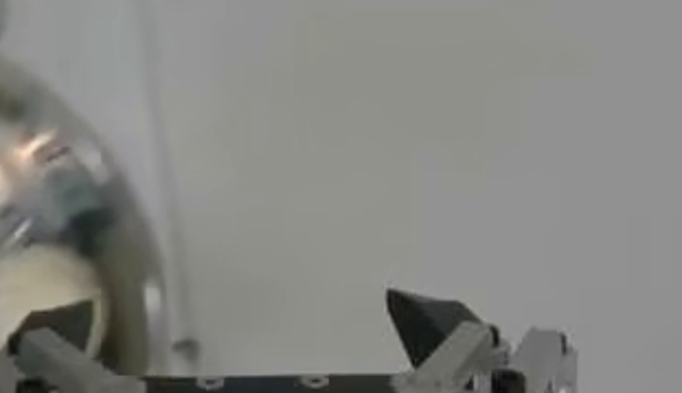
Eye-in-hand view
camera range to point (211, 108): 0.664 meters
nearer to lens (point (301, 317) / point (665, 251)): point (665, 251)
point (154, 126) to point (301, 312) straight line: 0.265 meters
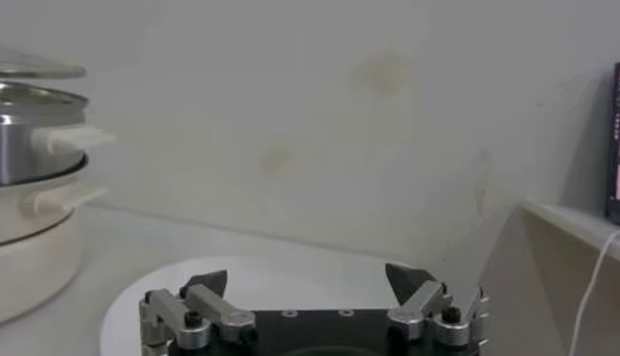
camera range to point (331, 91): 0.675 meters
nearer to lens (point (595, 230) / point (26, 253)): point (26, 253)
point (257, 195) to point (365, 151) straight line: 0.210 meters
